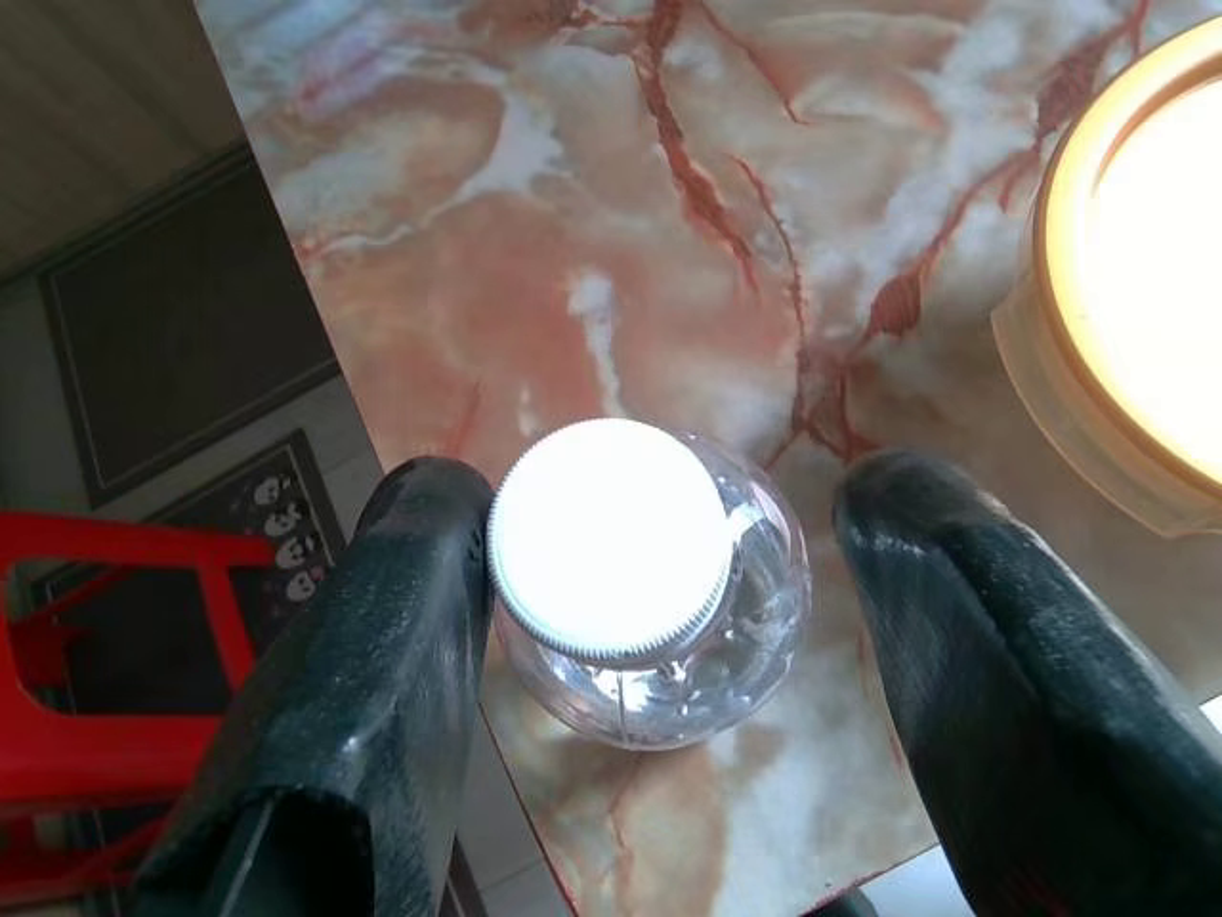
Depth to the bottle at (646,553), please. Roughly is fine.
about 9 centimetres
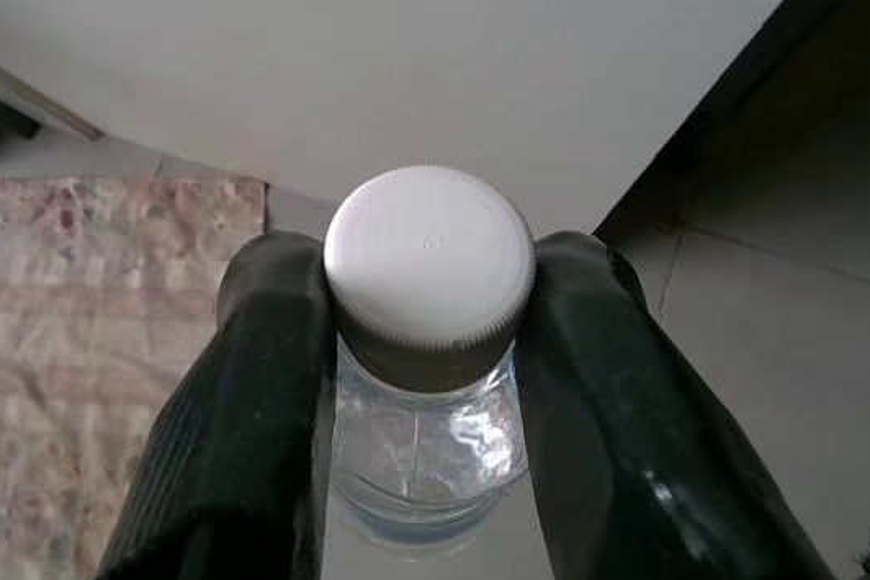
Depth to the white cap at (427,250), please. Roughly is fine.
about 8 centimetres
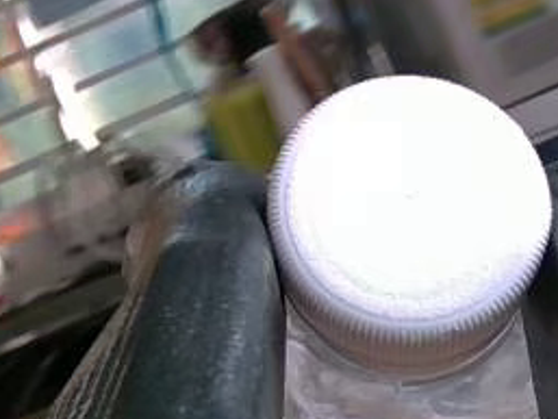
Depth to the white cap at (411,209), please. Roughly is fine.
about 9 centimetres
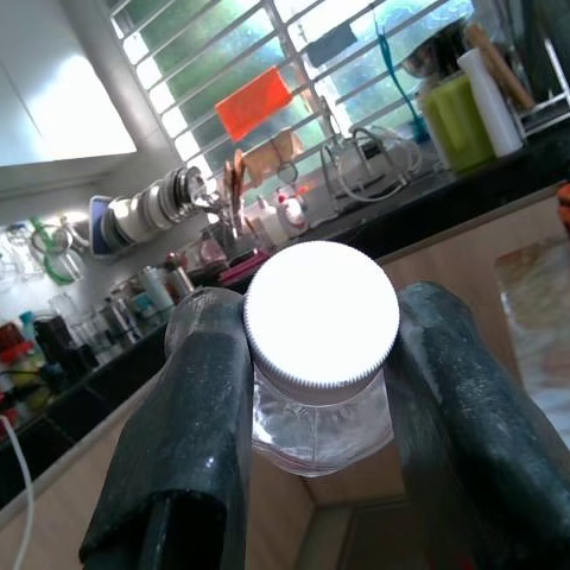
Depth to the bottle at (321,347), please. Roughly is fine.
about 8 centimetres
